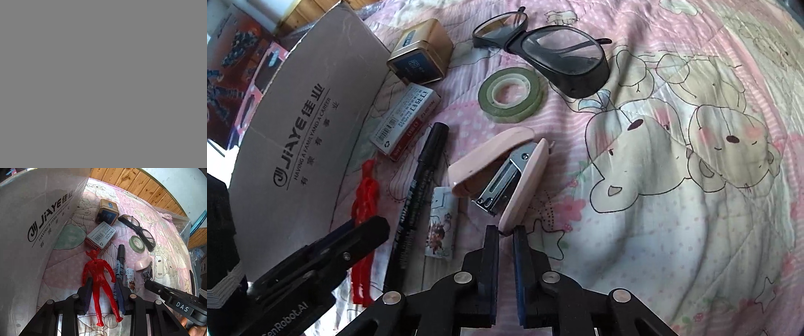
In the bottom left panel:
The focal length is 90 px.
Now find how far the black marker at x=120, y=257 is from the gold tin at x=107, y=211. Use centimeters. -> 10.6 centimeters
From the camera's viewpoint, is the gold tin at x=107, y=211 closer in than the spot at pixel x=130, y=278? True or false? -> False
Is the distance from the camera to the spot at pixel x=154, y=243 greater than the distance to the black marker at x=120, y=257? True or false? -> True
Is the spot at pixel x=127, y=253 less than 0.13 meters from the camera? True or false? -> False
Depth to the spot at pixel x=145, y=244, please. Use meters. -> 0.231 meters
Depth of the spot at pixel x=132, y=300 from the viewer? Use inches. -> 2.7 inches
